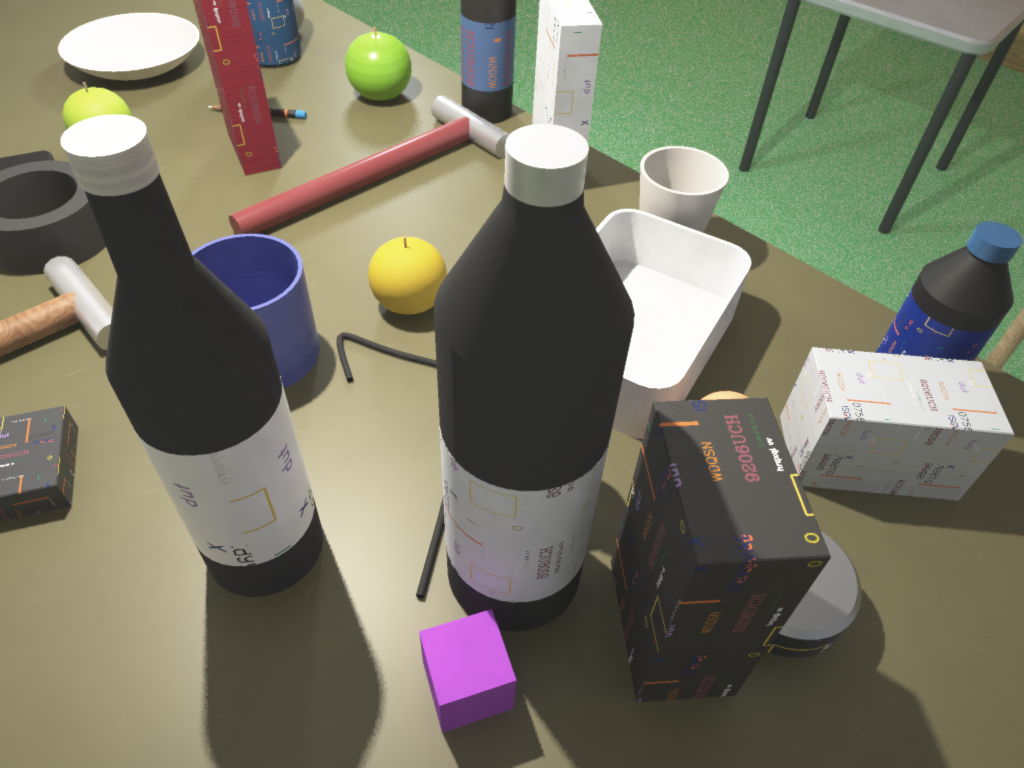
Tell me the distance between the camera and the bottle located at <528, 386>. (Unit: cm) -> 30.7
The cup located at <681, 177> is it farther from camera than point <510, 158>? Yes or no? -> Yes
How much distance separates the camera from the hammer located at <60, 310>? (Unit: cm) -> 62.3
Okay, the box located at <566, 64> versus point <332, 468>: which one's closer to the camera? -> point <332, 468>
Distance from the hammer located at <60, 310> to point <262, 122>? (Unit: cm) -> 27.6
